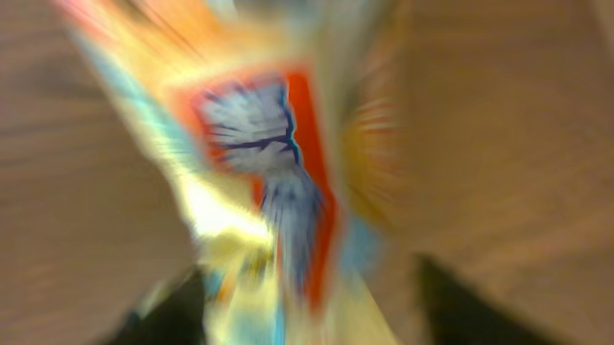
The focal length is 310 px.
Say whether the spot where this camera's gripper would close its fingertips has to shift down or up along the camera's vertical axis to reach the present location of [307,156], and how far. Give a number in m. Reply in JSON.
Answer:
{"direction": "up", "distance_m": 0.045}

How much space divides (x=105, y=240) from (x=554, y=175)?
0.36 m

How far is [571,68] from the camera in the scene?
274 millimetres

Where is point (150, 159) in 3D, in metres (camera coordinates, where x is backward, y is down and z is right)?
(-0.232, -0.009, -0.115)

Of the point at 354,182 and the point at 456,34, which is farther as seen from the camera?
the point at 456,34

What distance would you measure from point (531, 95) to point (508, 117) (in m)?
0.03

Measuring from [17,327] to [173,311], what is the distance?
0.24 meters

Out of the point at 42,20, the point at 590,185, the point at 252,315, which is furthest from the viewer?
the point at 590,185

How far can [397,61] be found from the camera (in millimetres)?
257

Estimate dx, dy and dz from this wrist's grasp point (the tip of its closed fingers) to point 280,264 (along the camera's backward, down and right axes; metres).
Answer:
(-0.121, 0.030, -0.016)

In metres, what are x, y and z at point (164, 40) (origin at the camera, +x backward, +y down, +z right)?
(-0.223, -0.094, -0.101)

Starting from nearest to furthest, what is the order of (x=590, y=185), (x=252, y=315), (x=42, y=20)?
(x=252, y=315), (x=42, y=20), (x=590, y=185)

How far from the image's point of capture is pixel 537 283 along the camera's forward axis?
0.833 ft

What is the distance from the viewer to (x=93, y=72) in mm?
233

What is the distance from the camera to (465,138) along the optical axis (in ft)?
0.85

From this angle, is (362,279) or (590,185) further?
(590,185)

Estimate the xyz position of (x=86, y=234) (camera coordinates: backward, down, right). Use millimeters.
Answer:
(-223, 46, -158)

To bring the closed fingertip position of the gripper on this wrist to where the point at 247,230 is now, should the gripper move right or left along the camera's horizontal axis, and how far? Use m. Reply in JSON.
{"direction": "left", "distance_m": 0.039}

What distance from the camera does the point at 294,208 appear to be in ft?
0.72

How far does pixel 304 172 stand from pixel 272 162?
2.4 cm

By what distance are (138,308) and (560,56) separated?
405mm

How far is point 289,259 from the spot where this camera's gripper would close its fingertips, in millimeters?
124

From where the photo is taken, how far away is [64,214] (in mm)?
223

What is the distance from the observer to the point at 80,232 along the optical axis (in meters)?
0.22

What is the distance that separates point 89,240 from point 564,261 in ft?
1.23

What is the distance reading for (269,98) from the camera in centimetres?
22.5

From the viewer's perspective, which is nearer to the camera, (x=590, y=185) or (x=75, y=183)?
(x=75, y=183)
